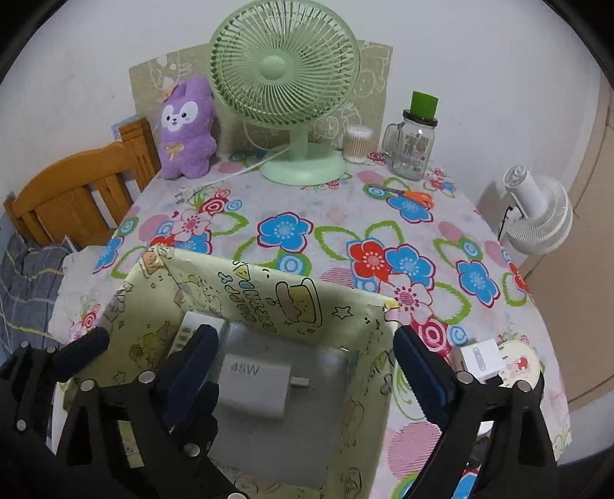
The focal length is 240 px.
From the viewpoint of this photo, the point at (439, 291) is 10 inches away.
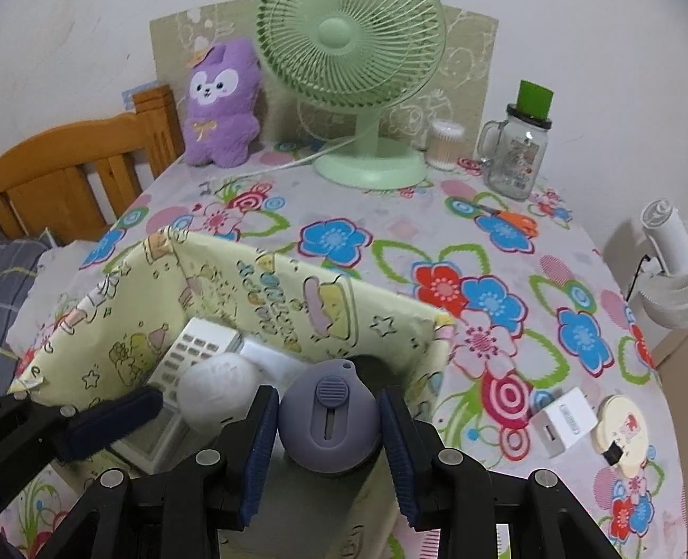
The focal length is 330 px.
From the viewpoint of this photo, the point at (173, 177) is 18 inches away.
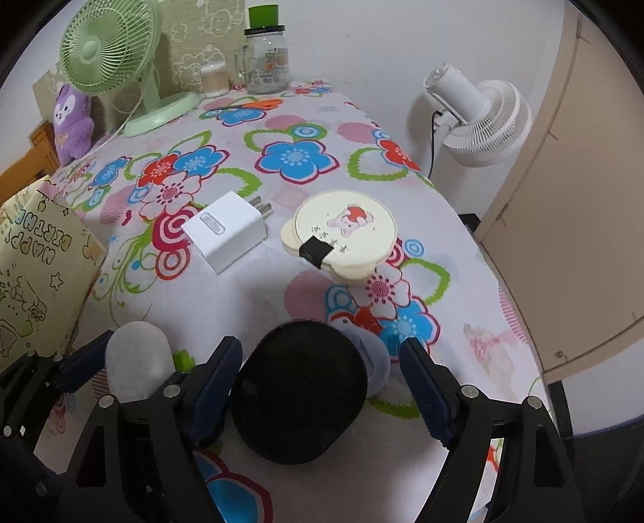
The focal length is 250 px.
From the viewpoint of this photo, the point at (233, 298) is 6 inches away.
